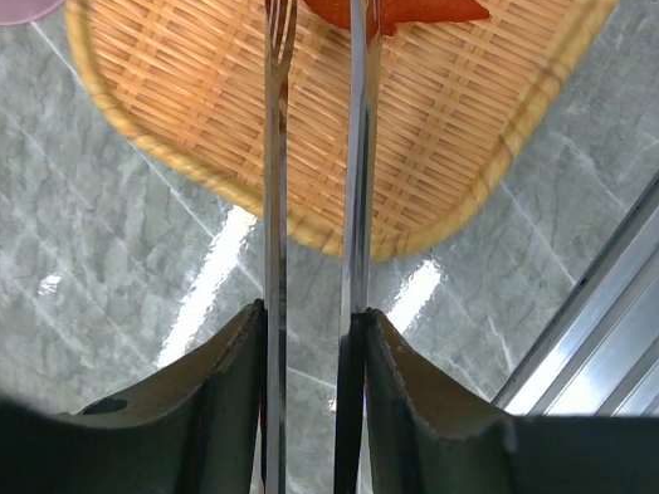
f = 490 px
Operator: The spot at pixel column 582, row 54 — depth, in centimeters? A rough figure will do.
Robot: 19 cm.
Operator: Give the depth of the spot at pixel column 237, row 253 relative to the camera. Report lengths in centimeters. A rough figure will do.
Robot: 25 cm.
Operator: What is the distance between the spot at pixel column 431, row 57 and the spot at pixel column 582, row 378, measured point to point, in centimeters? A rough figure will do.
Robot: 18 cm.
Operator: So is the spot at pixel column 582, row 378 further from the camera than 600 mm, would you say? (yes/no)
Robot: No.
